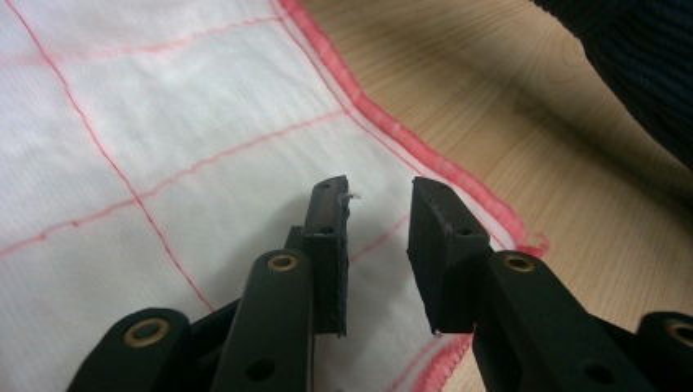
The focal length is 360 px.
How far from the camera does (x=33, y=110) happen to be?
0.106 meters

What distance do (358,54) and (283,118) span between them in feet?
0.187

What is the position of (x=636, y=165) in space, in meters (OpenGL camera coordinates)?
(0.160, 0.017, -0.194)

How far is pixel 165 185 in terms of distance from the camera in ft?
0.361

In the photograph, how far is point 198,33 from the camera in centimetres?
14.3

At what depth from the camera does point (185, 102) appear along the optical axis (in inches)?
4.98

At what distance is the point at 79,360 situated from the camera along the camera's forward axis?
0.277 ft

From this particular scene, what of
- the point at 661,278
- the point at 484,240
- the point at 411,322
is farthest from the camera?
the point at 661,278

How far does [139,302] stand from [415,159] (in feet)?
0.353

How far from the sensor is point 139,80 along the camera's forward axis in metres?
0.123

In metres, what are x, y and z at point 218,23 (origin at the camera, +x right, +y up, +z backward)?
(-0.054, 0.073, -0.149)

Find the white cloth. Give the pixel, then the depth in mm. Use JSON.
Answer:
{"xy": [162, 164], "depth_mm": 113}

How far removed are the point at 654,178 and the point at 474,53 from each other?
0.395 feet

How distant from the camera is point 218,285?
10.1 centimetres

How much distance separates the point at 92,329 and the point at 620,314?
7.15 inches

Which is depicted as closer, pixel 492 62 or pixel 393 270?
pixel 393 270

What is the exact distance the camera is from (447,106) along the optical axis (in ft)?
0.554

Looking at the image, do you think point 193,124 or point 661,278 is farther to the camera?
point 661,278
